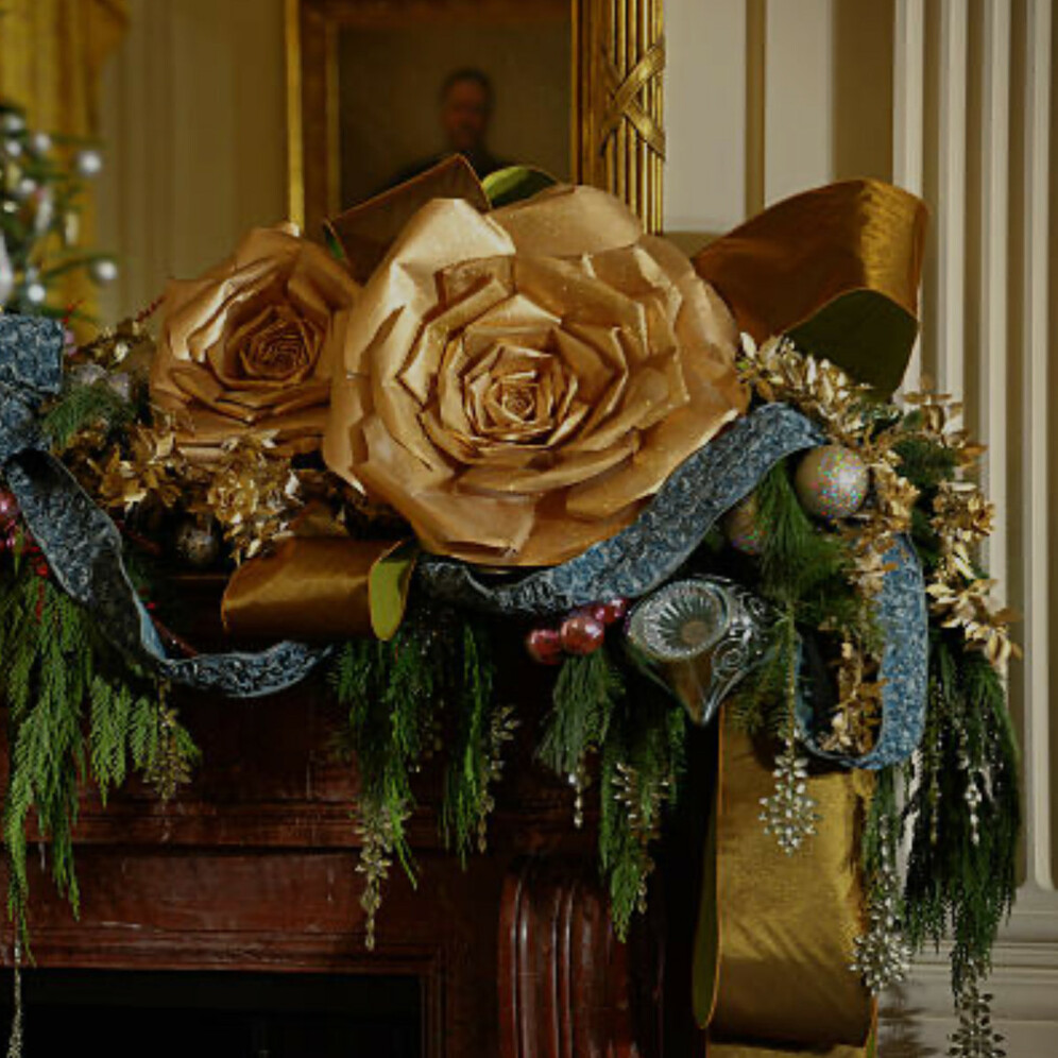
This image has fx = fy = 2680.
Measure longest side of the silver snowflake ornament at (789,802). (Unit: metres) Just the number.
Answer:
0.09
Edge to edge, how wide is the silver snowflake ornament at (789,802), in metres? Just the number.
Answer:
0.04
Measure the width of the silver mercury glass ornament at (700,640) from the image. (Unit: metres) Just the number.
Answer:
0.09
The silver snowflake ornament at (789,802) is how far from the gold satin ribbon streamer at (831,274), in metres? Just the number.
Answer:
0.41
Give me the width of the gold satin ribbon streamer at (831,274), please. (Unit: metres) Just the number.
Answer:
0.14
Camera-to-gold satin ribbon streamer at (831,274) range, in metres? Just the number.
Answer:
2.08
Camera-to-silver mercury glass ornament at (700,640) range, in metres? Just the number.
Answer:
1.98
